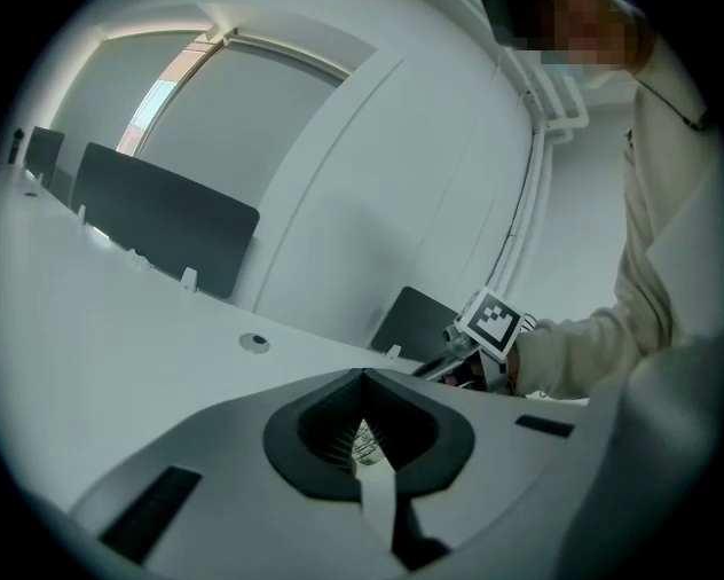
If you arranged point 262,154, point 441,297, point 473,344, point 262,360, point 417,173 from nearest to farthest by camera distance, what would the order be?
1. point 473,344
2. point 262,360
3. point 262,154
4. point 417,173
5. point 441,297

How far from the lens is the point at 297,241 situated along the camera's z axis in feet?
1.48

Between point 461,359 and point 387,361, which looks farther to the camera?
point 387,361

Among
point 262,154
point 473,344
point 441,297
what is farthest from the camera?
point 441,297

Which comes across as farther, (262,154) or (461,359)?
(262,154)

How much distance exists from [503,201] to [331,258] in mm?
924

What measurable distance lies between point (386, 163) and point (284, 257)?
0.42 m

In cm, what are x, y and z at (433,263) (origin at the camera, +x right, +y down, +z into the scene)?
(27.4, -10.3, 62.7)

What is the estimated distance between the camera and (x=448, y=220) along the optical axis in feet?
1.97

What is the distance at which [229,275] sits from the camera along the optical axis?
0.34 m

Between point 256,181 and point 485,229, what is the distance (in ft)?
3.05

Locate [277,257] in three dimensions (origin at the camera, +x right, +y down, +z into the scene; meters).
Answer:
(-0.231, -0.090, 0.442)

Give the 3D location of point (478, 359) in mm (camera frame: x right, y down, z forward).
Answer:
(132, 80, 168)

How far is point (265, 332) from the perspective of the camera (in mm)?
356

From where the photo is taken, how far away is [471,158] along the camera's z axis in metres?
0.56

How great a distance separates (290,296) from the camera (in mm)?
487

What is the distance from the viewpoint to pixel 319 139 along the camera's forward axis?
37.5cm

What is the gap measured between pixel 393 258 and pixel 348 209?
0.700 feet

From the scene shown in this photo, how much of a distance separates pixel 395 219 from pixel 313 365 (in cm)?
47.9

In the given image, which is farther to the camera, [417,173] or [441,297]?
[441,297]

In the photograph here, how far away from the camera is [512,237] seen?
2.538 ft

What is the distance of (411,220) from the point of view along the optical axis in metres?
0.55

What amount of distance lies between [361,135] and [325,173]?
0.17 m
